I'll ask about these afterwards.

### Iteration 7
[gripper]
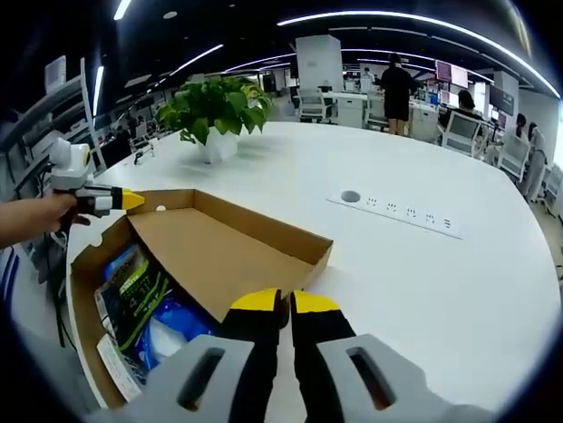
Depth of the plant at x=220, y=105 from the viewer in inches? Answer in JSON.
{"value_in": 18.4}

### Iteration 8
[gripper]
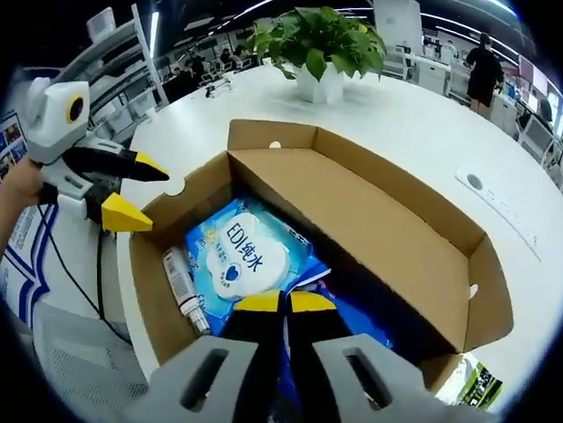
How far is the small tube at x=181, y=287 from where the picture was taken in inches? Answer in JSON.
{"value_in": 7.0}

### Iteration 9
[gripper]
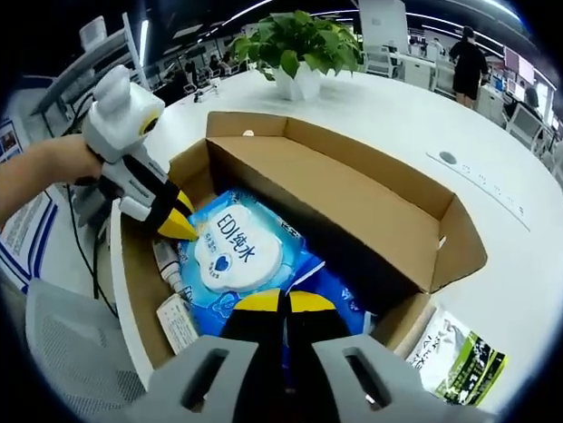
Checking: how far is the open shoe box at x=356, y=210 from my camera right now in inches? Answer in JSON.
{"value_in": 5.4}
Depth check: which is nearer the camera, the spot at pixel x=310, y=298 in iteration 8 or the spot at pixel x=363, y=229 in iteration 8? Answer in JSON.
{"value": "spot at pixel x=310, y=298 in iteration 8"}
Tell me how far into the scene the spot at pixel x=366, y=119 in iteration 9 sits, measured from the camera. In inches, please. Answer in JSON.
{"value_in": 14.8}

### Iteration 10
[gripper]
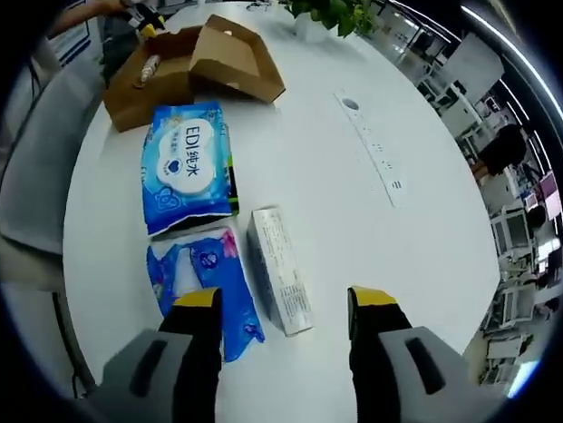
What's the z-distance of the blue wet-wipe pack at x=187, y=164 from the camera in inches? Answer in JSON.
{"value_in": 7.9}
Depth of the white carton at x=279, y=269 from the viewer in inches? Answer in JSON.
{"value_in": 6.2}
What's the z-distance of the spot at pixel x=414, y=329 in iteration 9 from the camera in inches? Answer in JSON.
{"value_in": 4.8}
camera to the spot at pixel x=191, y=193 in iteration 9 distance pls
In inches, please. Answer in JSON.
{"value_in": 10.4}
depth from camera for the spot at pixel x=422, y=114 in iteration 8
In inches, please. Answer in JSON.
{"value_in": 14.9}
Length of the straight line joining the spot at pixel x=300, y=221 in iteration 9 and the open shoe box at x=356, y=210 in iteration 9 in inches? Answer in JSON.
{"value_in": 1.7}
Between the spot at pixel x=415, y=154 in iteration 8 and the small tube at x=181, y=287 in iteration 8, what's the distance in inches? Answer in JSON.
{"value_in": 16.6}
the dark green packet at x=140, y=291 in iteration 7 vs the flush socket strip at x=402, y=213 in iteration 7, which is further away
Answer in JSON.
{"value": "flush socket strip"}
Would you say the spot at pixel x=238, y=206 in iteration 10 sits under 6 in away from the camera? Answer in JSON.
{"value": false}
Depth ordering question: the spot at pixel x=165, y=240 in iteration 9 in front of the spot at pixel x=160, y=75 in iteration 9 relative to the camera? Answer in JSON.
{"value": true}
